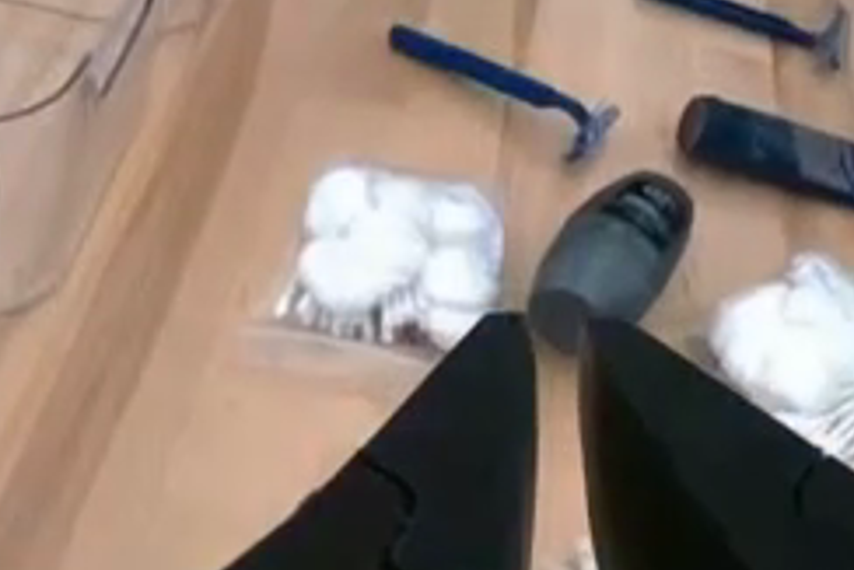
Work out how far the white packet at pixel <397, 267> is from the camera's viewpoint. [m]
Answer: 0.422
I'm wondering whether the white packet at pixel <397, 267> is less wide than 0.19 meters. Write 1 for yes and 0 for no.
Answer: 1
